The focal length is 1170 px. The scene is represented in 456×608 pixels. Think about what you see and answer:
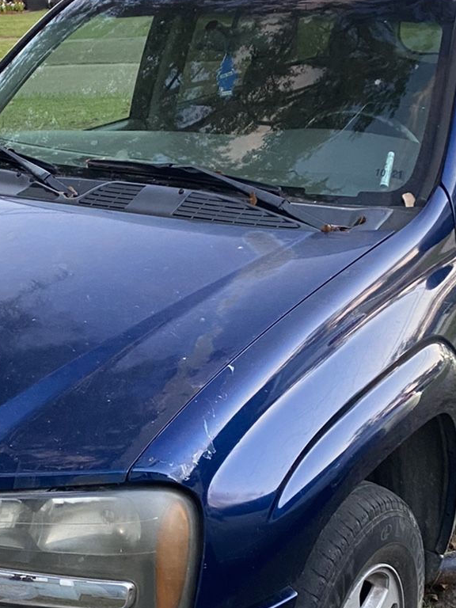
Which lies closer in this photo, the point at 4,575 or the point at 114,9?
the point at 4,575

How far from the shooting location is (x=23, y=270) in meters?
2.62

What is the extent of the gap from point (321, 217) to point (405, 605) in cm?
93

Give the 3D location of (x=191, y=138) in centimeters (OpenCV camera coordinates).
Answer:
(-11, -46, 329)

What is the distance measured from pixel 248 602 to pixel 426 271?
99 cm

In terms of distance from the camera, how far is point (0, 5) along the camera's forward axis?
124 feet

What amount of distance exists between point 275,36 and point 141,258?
1045 mm

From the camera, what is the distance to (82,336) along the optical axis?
232 cm

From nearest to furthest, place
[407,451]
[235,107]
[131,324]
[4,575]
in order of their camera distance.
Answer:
[4,575] → [131,324] → [407,451] → [235,107]

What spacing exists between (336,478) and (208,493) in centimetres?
34

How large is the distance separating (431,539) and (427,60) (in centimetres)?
125

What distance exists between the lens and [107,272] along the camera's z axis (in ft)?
8.46

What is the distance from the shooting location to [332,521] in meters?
2.34

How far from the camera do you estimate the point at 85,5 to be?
3.93 metres

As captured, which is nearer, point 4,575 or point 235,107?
point 4,575

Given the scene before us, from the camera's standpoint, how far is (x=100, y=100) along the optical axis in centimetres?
377

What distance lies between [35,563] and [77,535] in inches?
3.5

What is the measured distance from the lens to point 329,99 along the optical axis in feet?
10.5

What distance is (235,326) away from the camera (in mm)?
2321

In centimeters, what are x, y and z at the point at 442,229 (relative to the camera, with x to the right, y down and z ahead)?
(51, -17, 285)

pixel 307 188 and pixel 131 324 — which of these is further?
pixel 307 188

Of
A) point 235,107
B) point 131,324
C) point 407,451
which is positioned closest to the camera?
point 131,324

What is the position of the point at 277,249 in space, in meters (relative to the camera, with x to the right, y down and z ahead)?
(0.11, -0.12, 2.67)
